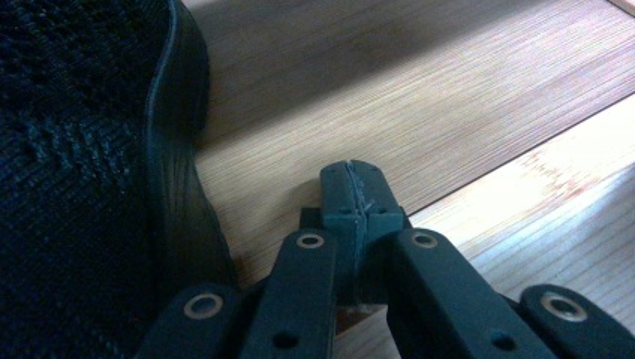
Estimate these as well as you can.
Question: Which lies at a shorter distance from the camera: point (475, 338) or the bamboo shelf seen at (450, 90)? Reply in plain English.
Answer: In the depth comparison of point (475, 338) and the bamboo shelf seen at (450, 90), the closer one is point (475, 338).

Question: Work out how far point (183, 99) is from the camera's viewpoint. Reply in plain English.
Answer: The range from the camera to point (183, 99) is 103 millimetres.

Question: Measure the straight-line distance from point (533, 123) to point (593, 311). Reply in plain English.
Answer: Point (533, 123) and point (593, 311) are 90 millimetres apart.

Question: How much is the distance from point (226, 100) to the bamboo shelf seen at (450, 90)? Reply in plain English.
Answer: The distance separating point (226, 100) and the bamboo shelf seen at (450, 90) is roughly 94 millimetres.

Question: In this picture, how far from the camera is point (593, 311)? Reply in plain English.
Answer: From where the picture was taken, point (593, 311) is about 52 millimetres away.

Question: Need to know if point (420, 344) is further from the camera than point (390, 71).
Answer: Nope

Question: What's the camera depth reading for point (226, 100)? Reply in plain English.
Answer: The depth of point (226, 100) is 140 millimetres.

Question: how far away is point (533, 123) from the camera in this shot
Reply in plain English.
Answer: Point (533, 123) is at a depth of 122 millimetres.

